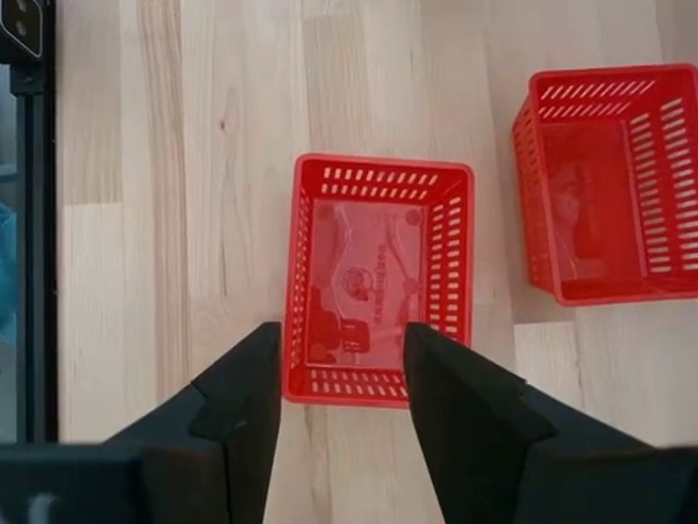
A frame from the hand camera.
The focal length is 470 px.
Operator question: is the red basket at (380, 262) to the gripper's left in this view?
no
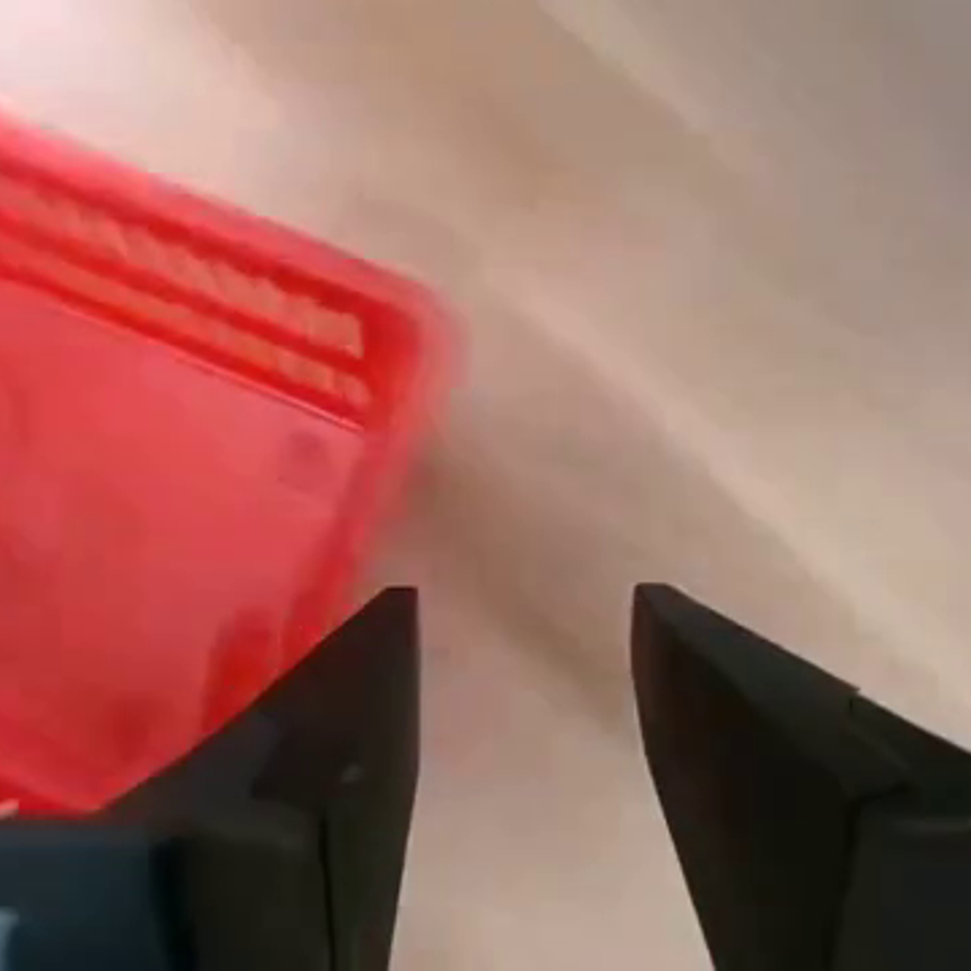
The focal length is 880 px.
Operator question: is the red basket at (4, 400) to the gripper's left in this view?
yes
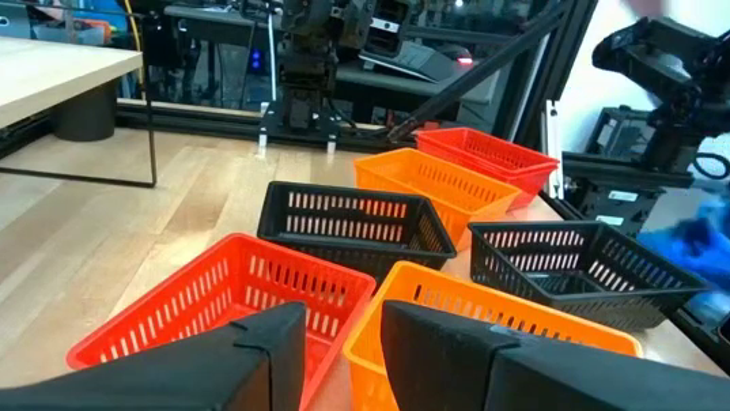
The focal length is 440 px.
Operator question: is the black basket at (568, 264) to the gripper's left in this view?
no
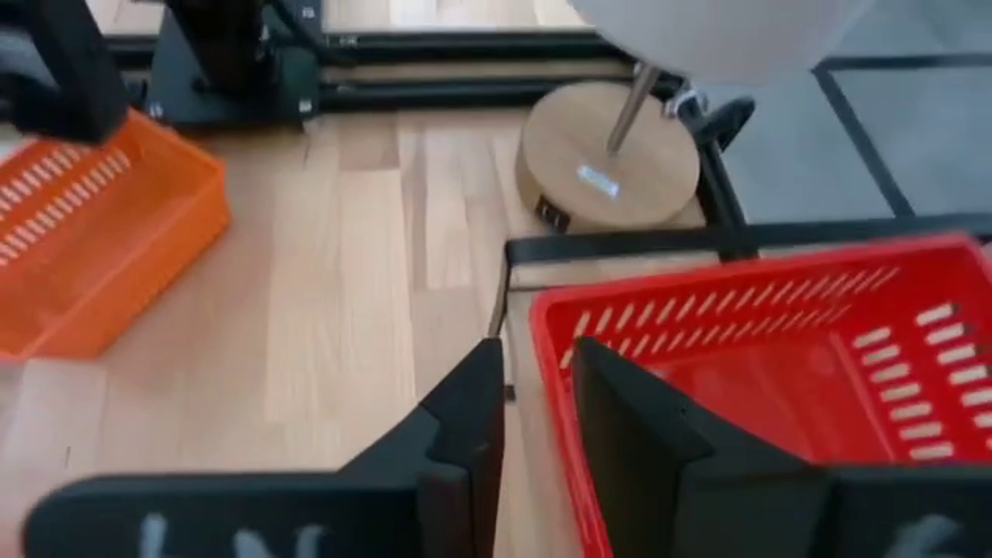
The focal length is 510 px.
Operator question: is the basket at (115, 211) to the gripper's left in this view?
yes
